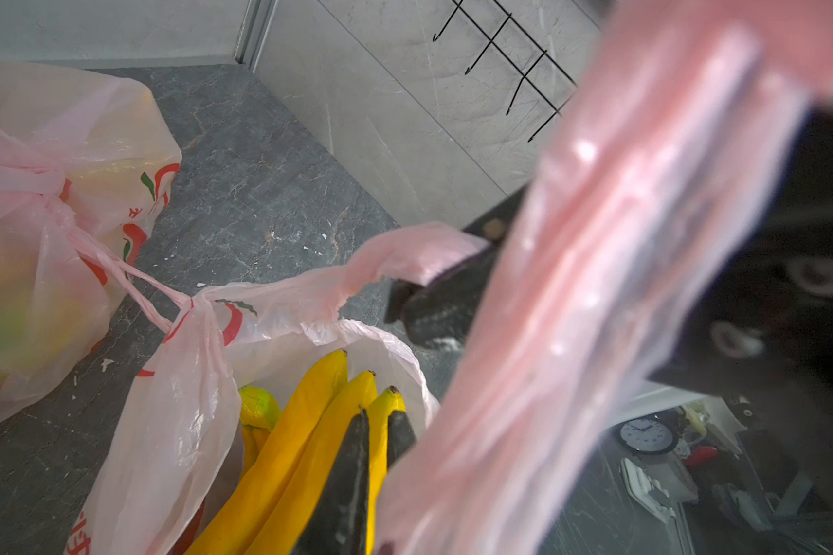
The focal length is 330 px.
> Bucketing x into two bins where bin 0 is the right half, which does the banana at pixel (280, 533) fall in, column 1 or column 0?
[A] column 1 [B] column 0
A
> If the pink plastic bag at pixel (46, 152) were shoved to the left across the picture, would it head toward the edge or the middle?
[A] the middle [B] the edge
B
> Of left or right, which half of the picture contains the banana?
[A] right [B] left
B
